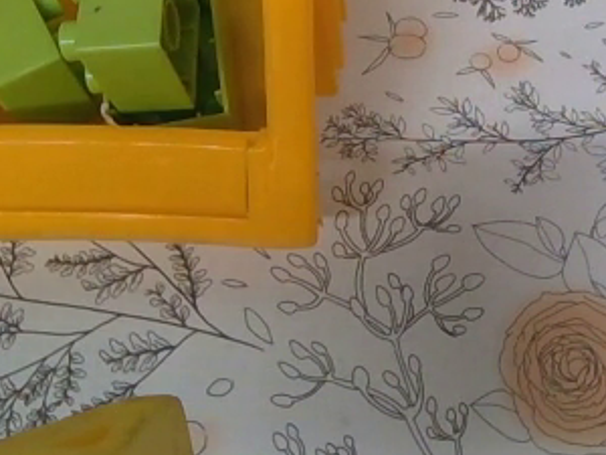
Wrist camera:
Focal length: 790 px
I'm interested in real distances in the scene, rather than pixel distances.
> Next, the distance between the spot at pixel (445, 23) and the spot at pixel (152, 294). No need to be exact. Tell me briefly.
The distance is about 5 inches.
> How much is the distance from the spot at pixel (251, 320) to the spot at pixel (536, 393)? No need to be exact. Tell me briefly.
Estimated: 3 inches.
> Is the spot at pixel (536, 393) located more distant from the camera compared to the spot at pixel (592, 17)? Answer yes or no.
No
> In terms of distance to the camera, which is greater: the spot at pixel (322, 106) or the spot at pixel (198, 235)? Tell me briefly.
I think the spot at pixel (322, 106).
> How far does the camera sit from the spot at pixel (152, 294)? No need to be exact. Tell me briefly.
The camera is 9 inches from the spot at pixel (152, 294).
